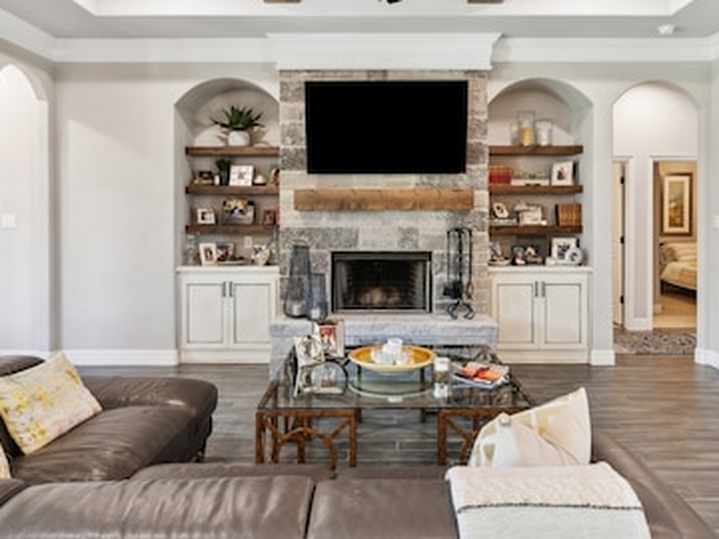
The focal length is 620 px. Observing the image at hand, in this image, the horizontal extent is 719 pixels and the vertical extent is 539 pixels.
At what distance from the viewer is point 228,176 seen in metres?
5.92

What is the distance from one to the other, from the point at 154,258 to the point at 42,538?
4517mm

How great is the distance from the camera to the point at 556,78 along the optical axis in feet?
17.4

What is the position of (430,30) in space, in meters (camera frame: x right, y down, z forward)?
(0.60, -2.00, 4.97)

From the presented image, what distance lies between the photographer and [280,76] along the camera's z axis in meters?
5.27

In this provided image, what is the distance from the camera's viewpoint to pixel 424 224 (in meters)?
5.41

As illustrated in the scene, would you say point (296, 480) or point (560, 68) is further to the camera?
point (560, 68)

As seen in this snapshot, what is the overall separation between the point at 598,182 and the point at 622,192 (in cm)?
209

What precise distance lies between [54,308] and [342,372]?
3457mm

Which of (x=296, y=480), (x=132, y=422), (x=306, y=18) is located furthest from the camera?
(x=306, y=18)

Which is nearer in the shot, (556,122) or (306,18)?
(306,18)

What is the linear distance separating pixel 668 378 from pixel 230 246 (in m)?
4.07

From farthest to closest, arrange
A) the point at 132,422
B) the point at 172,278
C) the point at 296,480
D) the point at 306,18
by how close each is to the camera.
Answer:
the point at 172,278, the point at 306,18, the point at 132,422, the point at 296,480

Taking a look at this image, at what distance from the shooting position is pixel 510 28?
192 inches

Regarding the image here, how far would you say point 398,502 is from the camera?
1.45 m

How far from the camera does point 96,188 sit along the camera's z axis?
5.66 meters

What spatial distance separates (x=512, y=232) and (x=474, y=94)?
1389mm

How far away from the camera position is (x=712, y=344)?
5.41 metres

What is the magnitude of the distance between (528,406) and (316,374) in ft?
3.67

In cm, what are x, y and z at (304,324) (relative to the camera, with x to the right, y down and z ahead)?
(-42, 42, 496)

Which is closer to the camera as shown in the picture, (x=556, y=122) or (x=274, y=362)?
(x=274, y=362)

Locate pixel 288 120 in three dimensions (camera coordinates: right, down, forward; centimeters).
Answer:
(-61, -131, 532)

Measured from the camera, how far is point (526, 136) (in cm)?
578
